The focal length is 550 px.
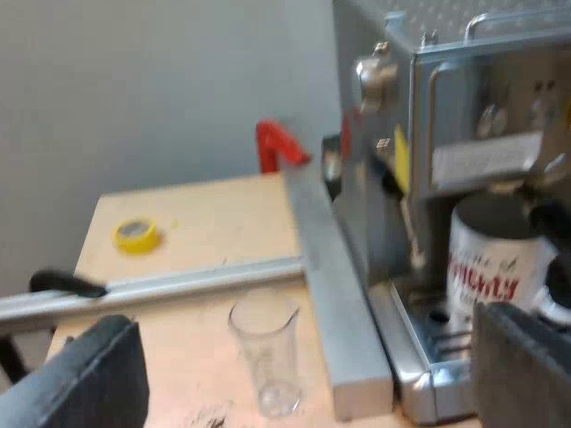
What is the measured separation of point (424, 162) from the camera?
346 millimetres

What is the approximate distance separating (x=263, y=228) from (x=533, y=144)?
1.418 ft

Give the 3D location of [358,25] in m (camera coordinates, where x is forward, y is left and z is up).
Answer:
(0.425, -0.055, 0.143)

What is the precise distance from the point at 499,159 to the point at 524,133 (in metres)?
0.022

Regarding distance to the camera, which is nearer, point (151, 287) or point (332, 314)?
point (332, 314)

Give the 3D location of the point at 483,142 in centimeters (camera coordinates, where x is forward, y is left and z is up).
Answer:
(34.3, -12.2, 4.4)

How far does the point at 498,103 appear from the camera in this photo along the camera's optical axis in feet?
1.081

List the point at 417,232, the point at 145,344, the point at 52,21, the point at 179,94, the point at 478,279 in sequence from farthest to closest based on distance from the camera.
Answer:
the point at 179,94
the point at 52,21
the point at 145,344
the point at 417,232
the point at 478,279

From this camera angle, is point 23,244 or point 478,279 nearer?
point 478,279

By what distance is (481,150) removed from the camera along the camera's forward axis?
34.6 centimetres

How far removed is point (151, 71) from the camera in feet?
3.086

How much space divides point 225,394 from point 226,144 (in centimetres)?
59.4

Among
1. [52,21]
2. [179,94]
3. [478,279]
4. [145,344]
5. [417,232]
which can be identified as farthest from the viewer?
[179,94]

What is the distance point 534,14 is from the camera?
12.87 inches

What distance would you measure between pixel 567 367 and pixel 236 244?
637 mm

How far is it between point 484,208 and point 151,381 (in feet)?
1.151

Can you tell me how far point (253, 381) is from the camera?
0.475 metres

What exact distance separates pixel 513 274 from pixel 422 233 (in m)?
0.094

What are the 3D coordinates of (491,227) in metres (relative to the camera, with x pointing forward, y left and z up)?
(0.447, -0.166, -0.011)

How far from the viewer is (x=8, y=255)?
3.458 feet

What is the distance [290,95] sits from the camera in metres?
1.008

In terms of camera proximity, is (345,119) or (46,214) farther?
(46,214)

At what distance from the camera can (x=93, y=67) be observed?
920 millimetres
